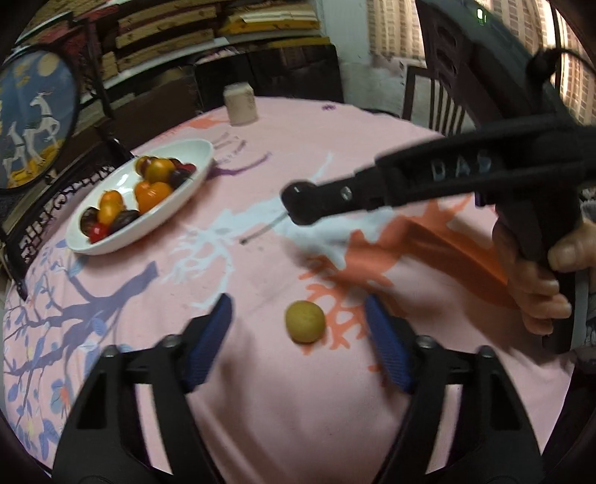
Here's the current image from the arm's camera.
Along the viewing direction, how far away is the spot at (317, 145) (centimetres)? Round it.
31
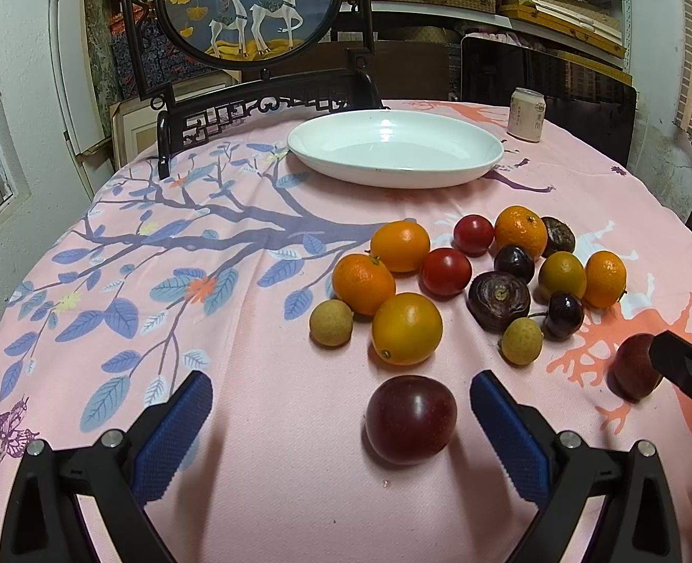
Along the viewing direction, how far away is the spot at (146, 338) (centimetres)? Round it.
18
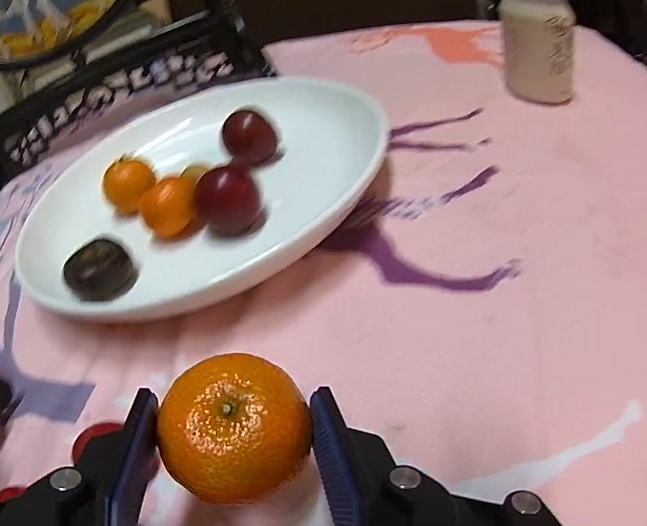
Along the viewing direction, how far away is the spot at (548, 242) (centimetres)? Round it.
19
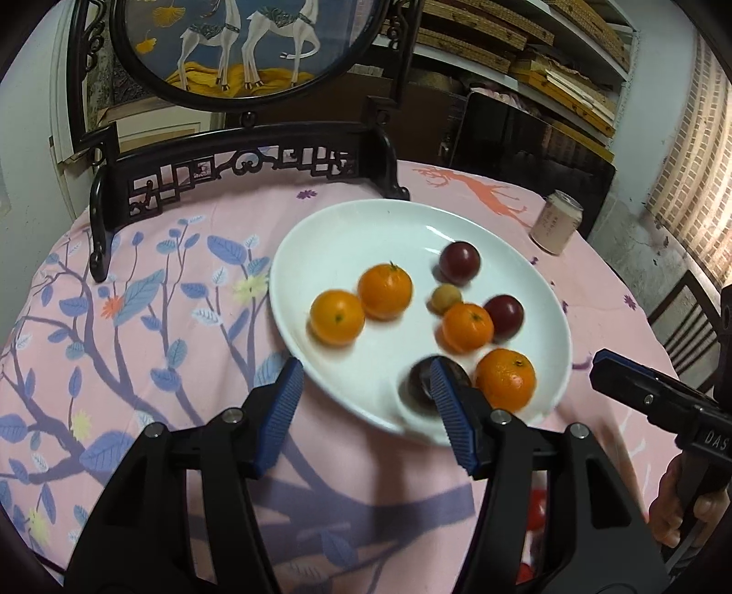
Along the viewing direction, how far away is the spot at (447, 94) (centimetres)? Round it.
84
